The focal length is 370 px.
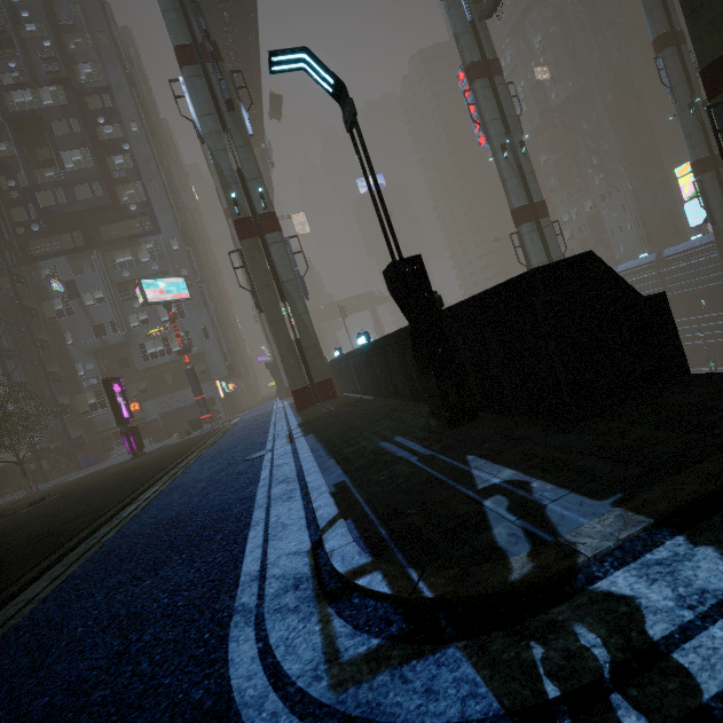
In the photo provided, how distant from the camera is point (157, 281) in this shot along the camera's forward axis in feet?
89.2

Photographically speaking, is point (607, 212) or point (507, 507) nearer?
point (507, 507)

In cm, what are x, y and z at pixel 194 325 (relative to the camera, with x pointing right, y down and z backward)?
(-1634, -342, -3586)

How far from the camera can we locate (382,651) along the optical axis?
2125 millimetres

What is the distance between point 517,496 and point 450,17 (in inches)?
1148

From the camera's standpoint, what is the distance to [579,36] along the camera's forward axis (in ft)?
189

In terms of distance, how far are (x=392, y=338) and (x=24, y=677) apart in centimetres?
875

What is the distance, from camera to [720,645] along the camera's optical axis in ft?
5.10

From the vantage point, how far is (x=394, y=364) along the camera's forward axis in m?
10.3

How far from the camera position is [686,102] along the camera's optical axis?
2563cm

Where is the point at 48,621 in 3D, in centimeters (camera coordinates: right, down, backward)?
(-343, 286, -401)

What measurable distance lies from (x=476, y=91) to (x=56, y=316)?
3839 centimetres

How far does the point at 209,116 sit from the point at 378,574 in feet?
72.9

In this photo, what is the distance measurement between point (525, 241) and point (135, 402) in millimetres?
34995

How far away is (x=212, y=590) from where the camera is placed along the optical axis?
3.48 m

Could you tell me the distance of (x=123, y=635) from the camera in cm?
322

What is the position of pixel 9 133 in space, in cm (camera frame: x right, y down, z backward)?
(-3151, -2038, -3302)

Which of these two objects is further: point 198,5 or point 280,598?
point 198,5

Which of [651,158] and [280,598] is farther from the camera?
[651,158]

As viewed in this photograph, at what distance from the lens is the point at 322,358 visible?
62.0ft

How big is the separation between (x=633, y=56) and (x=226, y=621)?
301 feet

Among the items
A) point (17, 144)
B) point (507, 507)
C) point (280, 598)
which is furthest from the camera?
point (17, 144)

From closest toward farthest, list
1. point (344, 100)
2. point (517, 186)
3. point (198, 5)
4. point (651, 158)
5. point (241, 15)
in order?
point (344, 100), point (198, 5), point (517, 186), point (241, 15), point (651, 158)
